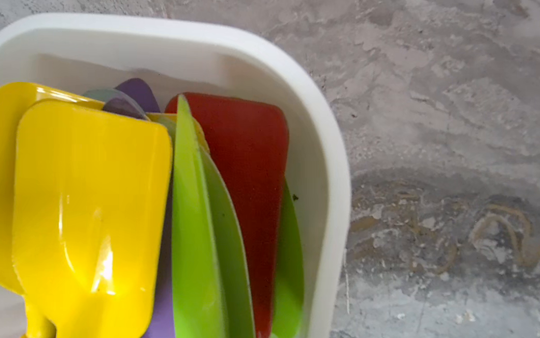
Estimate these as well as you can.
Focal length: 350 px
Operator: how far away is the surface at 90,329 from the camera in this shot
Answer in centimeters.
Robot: 10.8
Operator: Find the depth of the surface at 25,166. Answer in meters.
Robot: 0.103
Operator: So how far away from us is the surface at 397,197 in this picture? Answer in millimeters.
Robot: 157
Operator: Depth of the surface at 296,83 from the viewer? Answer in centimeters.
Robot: 10.1
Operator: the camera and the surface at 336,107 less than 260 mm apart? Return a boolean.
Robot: True
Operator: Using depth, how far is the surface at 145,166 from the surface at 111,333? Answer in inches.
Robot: 2.0
